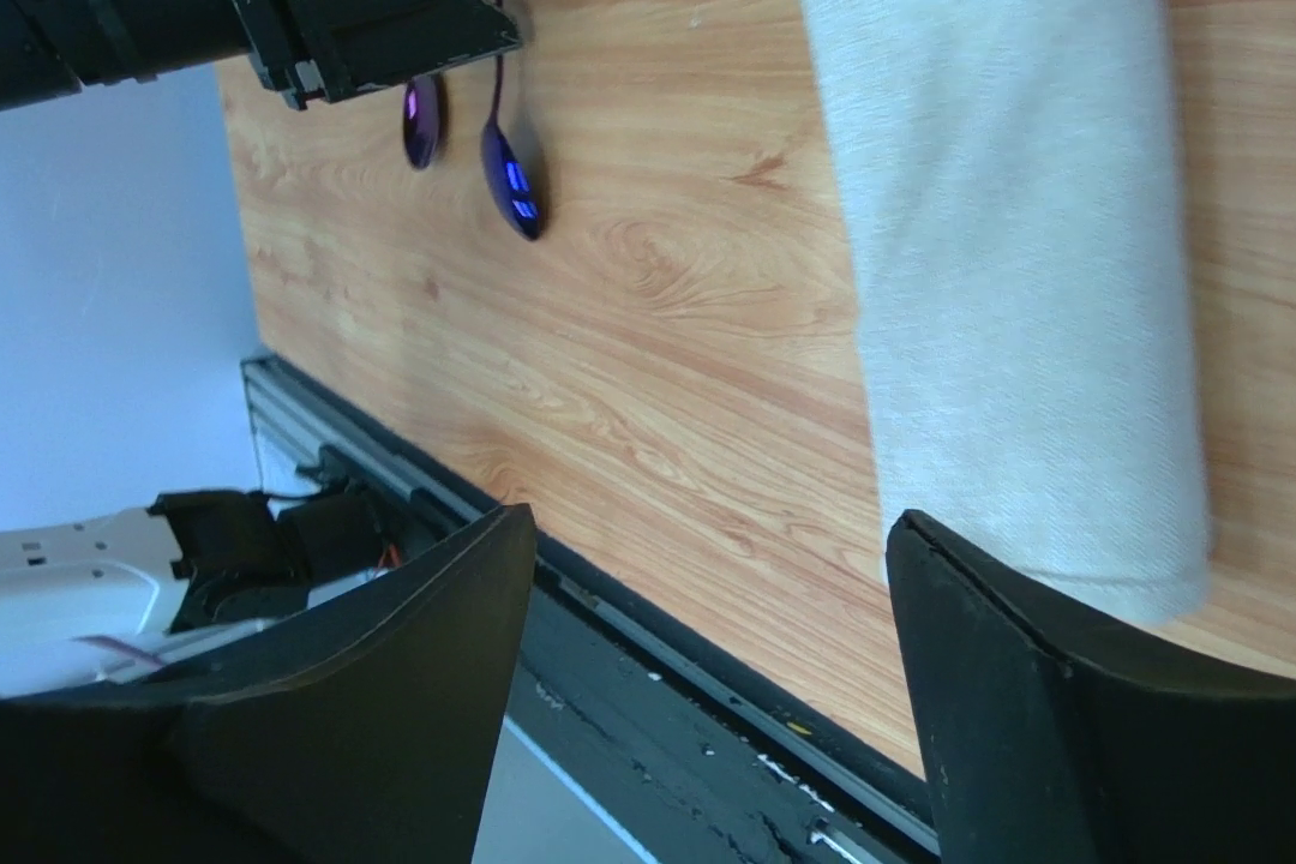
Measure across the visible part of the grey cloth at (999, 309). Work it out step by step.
Actual size: about 8.1 cm
Edges: (861, 321), (1188, 293)
Apparent size = sqrt((1188 - 861)^2 + (321 - 293)^2) = 328 px
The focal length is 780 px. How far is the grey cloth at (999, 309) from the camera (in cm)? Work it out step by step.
Distance from the camera = focal length * actual size / apparent size = 780 * 8.1 / 328 = 19.3 cm
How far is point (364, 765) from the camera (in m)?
0.079
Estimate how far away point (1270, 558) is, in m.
0.187
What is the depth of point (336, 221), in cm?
52.9
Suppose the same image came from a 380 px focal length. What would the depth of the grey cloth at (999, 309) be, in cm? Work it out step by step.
Distance from the camera = focal length * actual size / apparent size = 380 * 8.1 / 328 = 9.4 cm
